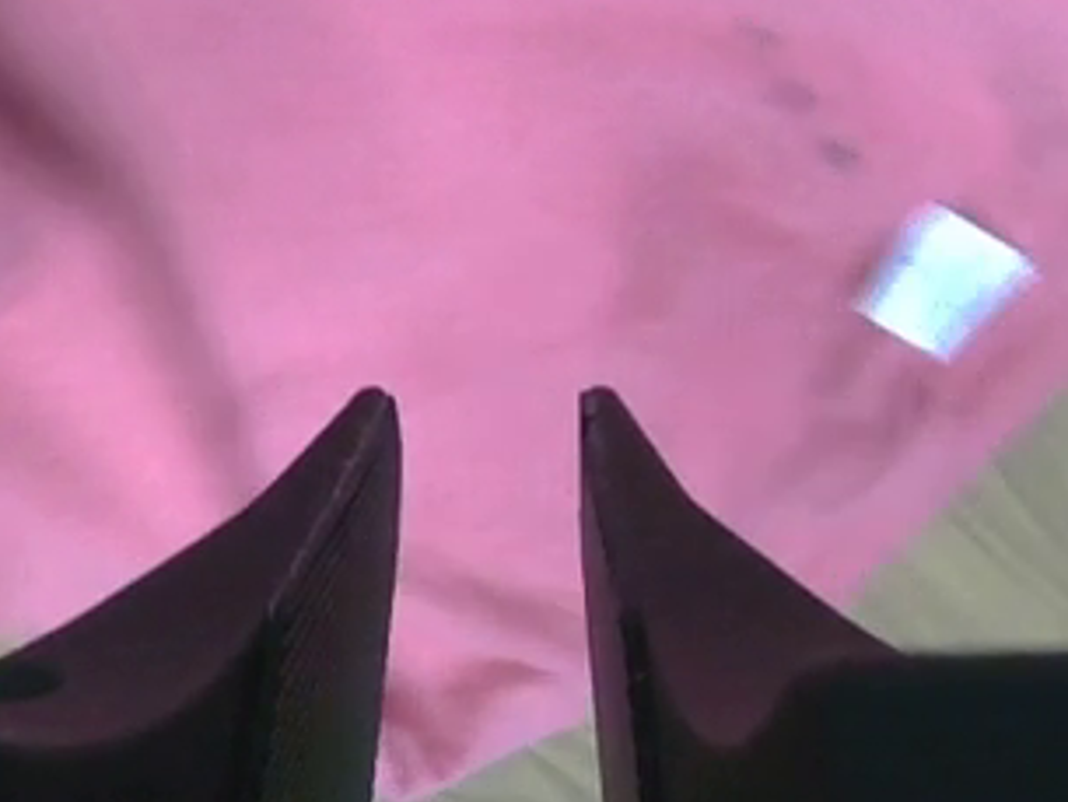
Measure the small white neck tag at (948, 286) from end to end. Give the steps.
True size ≈ 2.6 cm
Opposite edges: (913, 343), (983, 230)
Size in the image = √((983 - 913)² + (343 - 230)²) = 133 px
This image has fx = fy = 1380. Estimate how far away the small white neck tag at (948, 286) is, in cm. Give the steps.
Depth = focal length · true size / size in the image = 1380 · 2.6 / 133 = 27.0 cm
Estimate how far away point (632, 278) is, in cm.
25.0
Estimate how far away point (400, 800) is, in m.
0.311
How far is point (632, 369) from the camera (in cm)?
26.2
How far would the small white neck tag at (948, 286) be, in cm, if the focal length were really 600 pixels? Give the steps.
Depth = focal length · true size / size in the image = 600 · 2.6 / 133 = 11.7 cm
